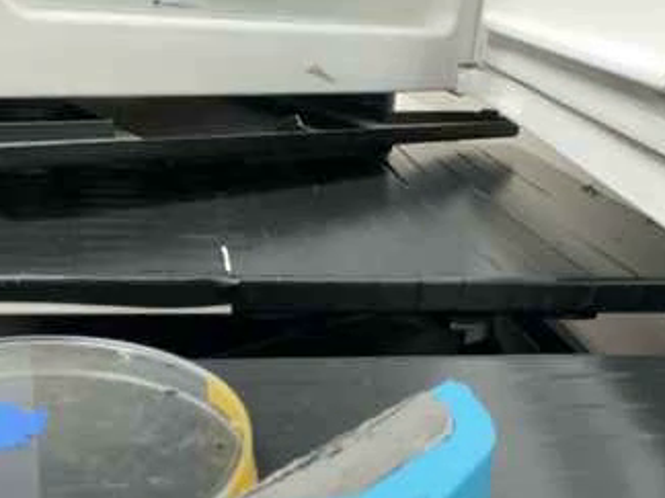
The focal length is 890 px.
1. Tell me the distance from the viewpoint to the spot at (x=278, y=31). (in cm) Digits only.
46.1
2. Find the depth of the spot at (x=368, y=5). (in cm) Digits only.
58.6
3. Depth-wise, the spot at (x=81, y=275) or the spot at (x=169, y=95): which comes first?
spot at (x=81, y=275)
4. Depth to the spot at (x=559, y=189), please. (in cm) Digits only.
46.0
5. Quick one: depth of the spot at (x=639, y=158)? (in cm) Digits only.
30.0
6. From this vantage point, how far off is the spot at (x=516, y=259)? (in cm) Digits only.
34.9
